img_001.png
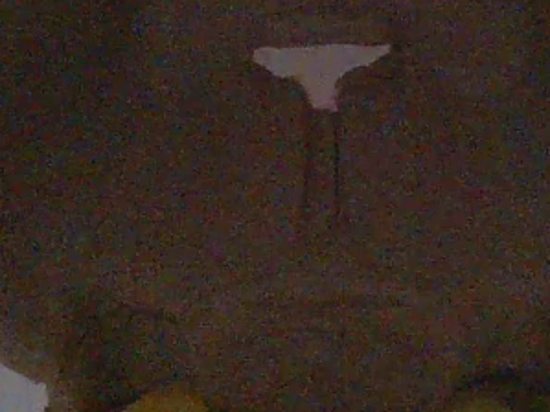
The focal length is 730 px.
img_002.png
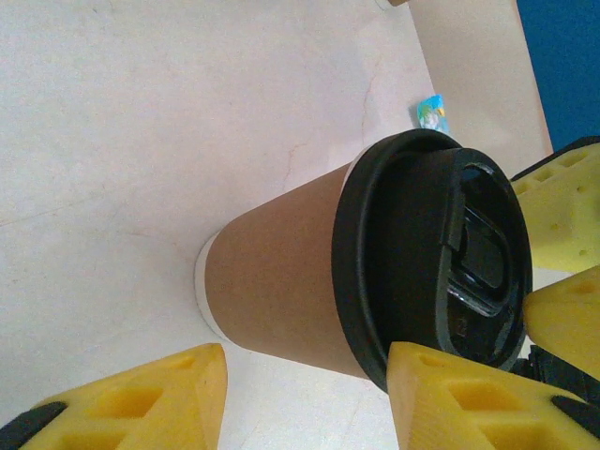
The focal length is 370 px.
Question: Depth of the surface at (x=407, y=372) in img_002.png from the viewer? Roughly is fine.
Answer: By my estimate, the surface at (x=407, y=372) in img_002.png is 0.08 m from the camera.

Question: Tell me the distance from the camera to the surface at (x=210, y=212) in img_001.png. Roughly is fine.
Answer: Measured from the camera, the surface at (x=210, y=212) in img_001.png is 0.09 m away.

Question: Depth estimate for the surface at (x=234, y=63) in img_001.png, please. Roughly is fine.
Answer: The camera sees the surface at (x=234, y=63) in img_001.png at a depth of 0.10 m.

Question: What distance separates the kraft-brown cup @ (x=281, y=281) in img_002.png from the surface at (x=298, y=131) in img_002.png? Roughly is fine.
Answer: The surface at (x=298, y=131) in img_002.png lies at a distance from the kraft-brown cup @ (x=281, y=281) in img_002.png of about 0.16 m.

